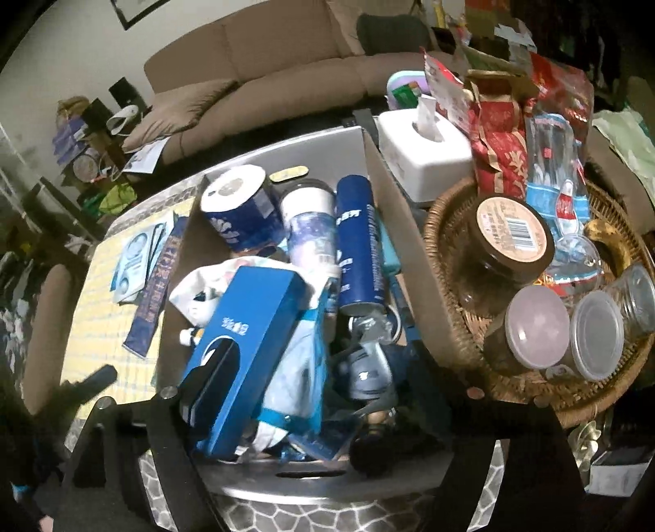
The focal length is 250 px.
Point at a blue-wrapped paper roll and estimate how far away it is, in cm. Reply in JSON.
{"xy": [241, 209], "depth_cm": 29.3}
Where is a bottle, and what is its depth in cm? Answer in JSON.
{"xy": [311, 229], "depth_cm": 28.9}
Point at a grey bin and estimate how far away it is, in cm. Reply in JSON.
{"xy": [315, 152], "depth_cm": 34.4}
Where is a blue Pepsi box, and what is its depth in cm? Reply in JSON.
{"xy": [245, 340], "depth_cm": 18.3}
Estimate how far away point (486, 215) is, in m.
0.196
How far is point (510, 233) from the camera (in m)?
0.182
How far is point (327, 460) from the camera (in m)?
0.179
